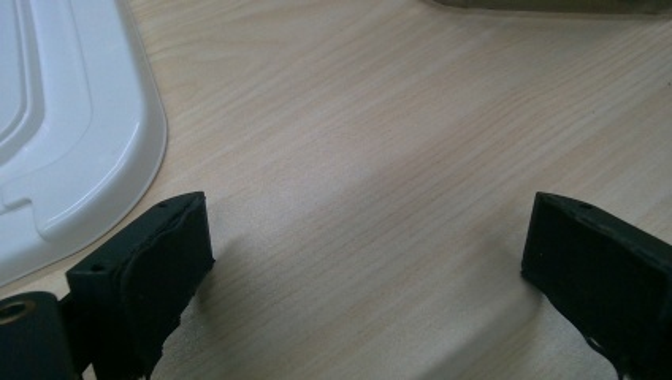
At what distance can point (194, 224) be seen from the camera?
8.0 cm

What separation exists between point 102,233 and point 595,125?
16.8 centimetres

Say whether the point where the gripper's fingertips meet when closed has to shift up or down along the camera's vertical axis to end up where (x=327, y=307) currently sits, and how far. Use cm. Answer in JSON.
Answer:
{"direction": "down", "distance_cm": 2.5}

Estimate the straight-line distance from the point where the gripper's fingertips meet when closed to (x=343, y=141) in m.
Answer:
0.026

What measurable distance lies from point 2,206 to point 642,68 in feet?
0.730

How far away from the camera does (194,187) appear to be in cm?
11.3

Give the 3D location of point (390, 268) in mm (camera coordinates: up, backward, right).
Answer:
(-23, -101, 16)

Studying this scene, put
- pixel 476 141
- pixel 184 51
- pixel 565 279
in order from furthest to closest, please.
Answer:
pixel 184 51 > pixel 476 141 > pixel 565 279

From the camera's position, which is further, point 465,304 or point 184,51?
point 184,51

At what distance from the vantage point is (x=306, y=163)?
0.116 metres

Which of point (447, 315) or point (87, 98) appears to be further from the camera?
point (87, 98)

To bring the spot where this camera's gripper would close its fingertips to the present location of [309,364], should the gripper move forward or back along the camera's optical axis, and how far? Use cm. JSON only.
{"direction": "back", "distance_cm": 2.4}

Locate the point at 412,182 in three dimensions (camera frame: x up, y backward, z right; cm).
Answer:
(0.2, -11.3, 2.5)

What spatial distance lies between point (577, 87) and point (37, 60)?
0.679 ft

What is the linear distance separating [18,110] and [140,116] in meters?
0.047

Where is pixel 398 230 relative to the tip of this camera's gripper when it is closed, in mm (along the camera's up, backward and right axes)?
(-5, 8, 10)

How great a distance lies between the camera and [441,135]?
0.121 metres

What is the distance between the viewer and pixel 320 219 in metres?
0.108

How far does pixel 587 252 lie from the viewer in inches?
2.76

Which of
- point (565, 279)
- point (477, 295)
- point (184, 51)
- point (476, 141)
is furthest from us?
point (184, 51)

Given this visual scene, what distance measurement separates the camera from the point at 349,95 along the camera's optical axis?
129 millimetres

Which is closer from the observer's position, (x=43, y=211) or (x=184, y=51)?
(x=43, y=211)

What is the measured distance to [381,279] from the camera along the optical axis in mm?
99

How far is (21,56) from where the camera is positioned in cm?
13.1

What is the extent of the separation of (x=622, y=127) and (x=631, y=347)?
0.090 meters

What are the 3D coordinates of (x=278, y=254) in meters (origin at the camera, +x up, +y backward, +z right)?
(-0.019, -0.103, -0.017)

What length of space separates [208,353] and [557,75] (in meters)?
0.155
